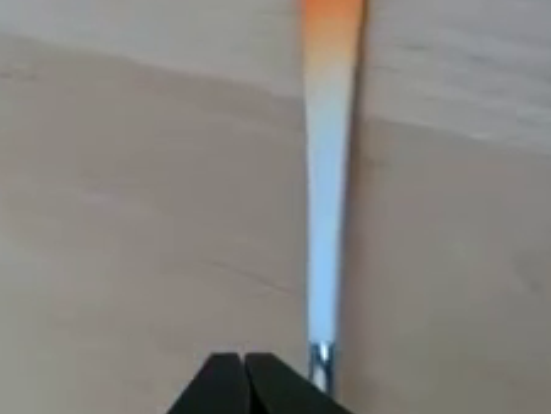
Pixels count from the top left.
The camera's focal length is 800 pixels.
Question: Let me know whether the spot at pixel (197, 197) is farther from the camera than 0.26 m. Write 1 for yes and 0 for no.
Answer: 0

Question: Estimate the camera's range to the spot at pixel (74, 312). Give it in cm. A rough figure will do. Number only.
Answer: 18

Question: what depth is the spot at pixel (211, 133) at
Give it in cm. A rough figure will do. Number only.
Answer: 16

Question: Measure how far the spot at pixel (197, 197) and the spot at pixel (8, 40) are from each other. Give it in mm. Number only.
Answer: 68

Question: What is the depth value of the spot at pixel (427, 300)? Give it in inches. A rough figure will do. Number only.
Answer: 6

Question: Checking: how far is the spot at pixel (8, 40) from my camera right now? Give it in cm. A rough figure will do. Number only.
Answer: 19

